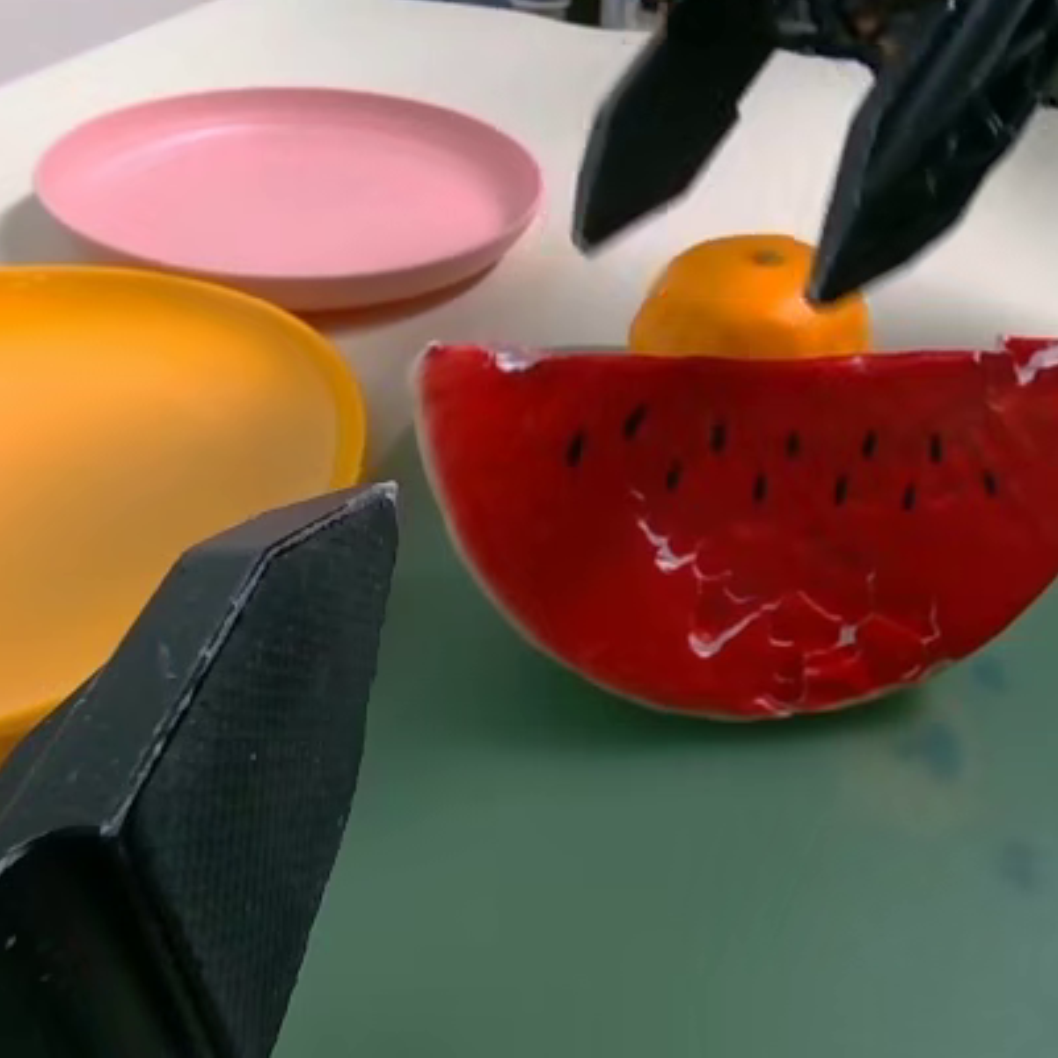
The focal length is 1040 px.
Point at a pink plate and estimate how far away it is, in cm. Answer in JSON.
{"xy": [302, 199], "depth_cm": 44.3}
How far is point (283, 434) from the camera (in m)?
0.301
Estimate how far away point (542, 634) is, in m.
0.216
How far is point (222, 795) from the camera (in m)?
0.065
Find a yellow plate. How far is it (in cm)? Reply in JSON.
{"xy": [43, 431], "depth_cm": 29.5}
